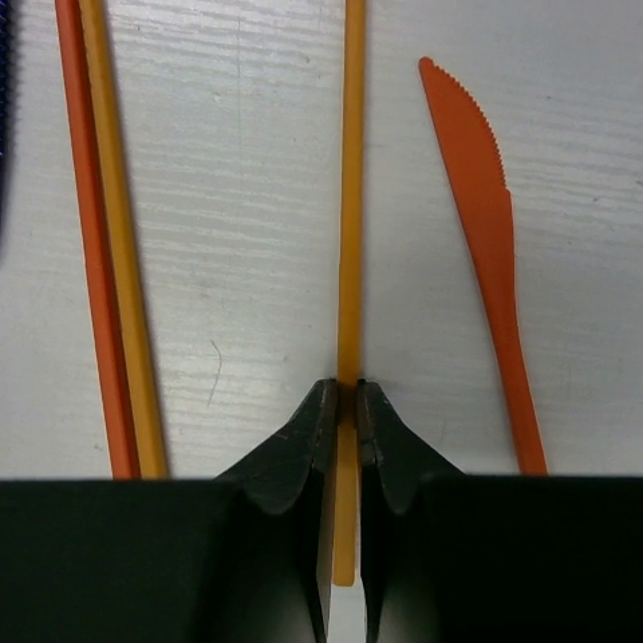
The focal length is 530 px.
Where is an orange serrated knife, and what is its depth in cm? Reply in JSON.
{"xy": [465, 137], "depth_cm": 13.0}
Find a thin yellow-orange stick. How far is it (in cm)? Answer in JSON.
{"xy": [111, 150], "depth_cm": 13.1}
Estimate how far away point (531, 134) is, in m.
0.13
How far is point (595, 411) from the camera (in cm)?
15.2
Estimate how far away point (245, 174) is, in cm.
13.4
